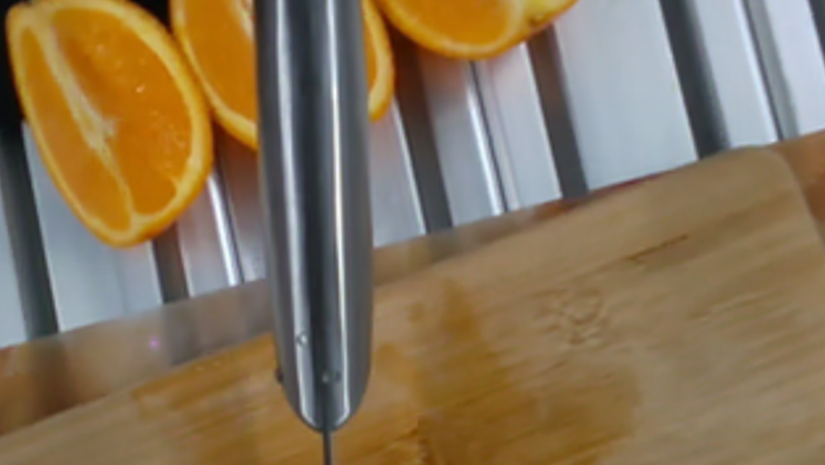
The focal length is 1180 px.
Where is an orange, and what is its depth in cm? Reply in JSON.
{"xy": [109, 93], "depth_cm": 32.6}
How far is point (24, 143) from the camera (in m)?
0.36
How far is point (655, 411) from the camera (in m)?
0.32
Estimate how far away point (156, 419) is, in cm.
32.8
